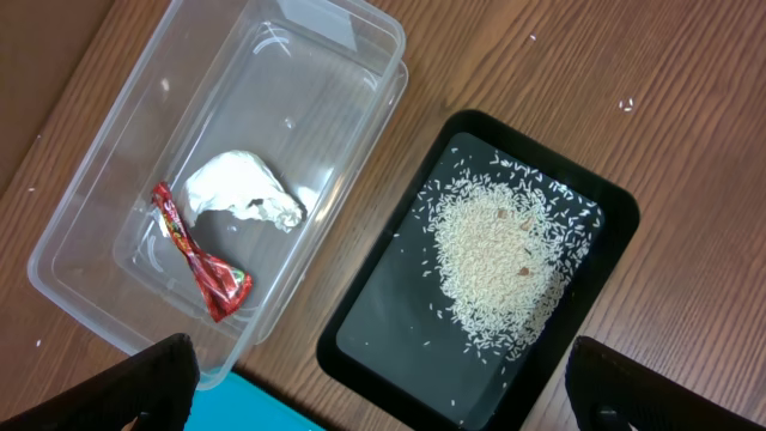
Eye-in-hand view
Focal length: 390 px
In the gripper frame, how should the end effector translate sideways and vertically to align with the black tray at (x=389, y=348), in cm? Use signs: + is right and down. [0.8, 20.6]
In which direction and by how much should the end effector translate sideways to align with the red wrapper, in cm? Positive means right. -15.1
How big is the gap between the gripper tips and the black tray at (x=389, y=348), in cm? 30.1
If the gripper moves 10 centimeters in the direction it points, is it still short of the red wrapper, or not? Yes.
